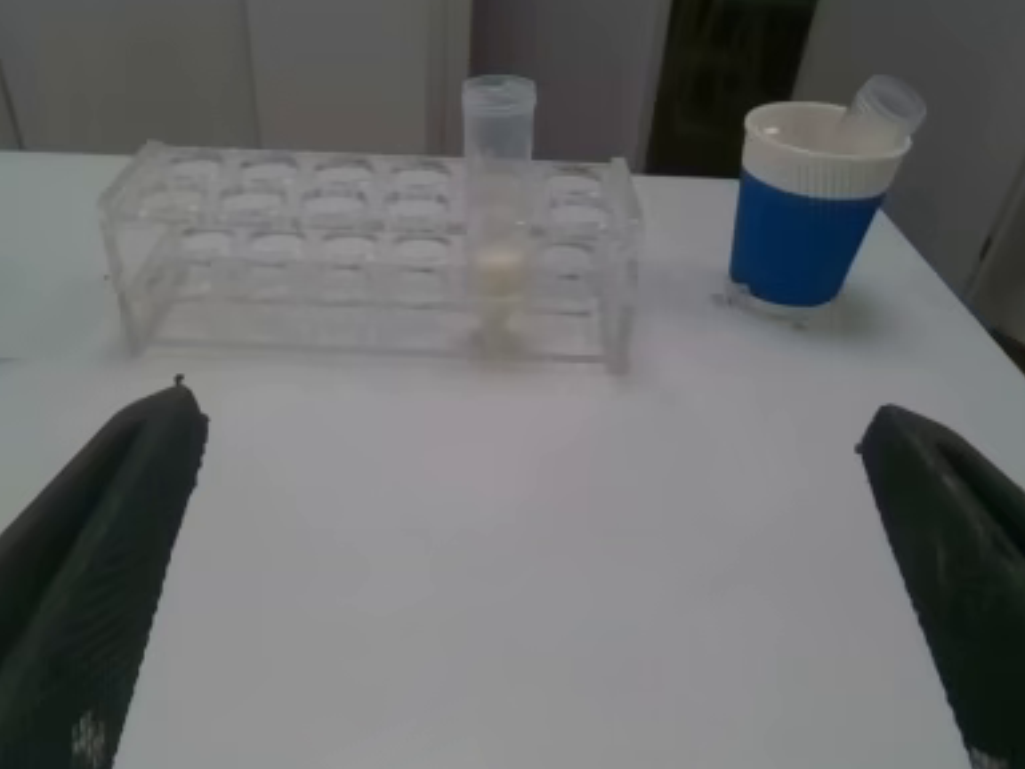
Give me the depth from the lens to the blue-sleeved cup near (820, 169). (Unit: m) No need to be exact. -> 0.40m
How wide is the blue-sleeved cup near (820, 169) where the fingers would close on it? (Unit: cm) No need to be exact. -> 6cm
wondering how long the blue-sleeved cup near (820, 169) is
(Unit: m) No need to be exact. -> 0.10m
